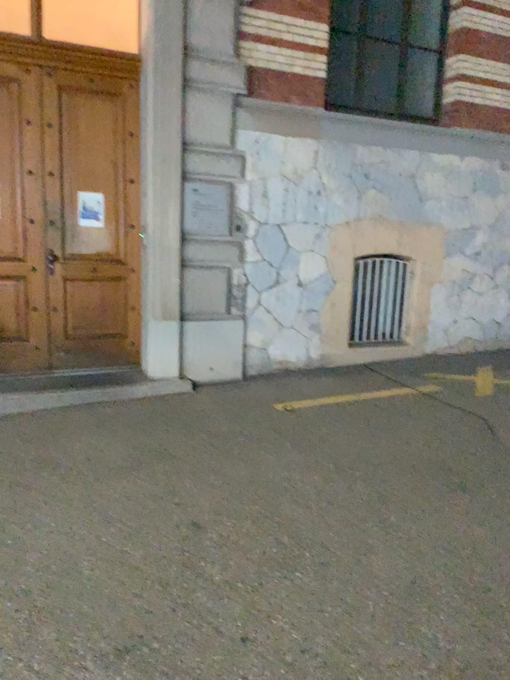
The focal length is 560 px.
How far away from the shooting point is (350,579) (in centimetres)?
256

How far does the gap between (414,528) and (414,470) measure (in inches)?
29.0

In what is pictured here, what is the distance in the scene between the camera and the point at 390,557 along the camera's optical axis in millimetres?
2723

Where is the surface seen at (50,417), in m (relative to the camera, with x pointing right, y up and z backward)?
(-1.64, -0.68, -4.55)

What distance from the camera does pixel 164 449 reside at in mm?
3941

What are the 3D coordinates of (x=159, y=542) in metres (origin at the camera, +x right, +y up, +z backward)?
(-0.47, -1.05, -2.82)

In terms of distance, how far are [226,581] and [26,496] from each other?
1.40 meters

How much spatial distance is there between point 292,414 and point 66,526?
2.18m

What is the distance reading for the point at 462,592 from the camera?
2.49 metres

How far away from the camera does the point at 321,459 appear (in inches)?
150

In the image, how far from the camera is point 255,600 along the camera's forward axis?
2395 mm

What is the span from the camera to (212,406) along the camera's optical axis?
15.8ft

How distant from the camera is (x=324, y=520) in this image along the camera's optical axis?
3.05 metres

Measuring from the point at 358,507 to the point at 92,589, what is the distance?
1.49 metres

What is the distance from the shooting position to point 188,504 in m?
3.19

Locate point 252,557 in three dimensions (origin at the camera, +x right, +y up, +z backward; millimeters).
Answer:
(-8, -1078, -2697)
